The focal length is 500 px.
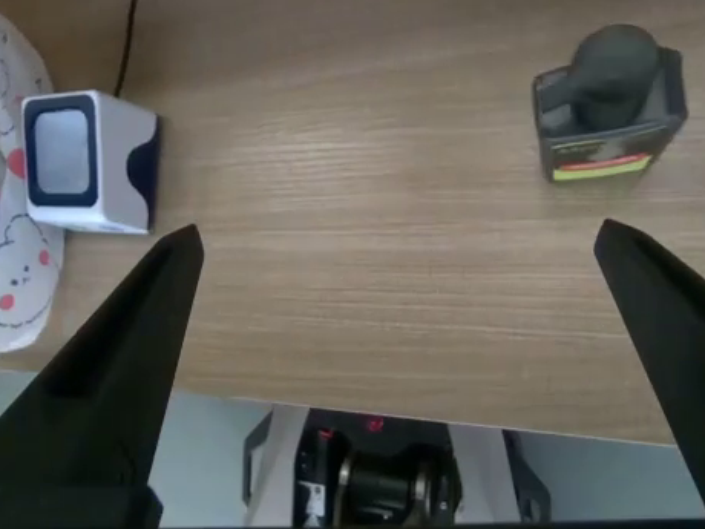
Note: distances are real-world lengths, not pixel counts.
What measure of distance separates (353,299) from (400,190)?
8.7cm

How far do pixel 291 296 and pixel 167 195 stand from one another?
0.154m

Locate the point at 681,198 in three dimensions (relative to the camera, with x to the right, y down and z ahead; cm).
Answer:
(19.8, -4.0, 29.8)

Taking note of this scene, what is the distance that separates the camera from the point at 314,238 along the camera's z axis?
38.4 cm

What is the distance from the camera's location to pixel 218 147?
1.394 feet

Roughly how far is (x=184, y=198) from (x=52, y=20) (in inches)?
10.50

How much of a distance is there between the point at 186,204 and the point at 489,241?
258mm

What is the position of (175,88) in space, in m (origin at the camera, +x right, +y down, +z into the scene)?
(-0.159, -0.158, 0.448)

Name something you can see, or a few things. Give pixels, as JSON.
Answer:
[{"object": "bottle", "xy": [609, 105]}]

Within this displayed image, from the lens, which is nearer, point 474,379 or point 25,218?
point 474,379

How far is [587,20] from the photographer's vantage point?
1.061ft

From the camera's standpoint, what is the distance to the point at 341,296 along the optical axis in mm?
373

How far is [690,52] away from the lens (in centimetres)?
30.1

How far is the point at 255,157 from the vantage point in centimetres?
41.0

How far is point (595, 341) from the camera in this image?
12.26 inches

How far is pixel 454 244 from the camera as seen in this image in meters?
0.346

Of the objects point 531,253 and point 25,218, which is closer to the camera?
point 531,253
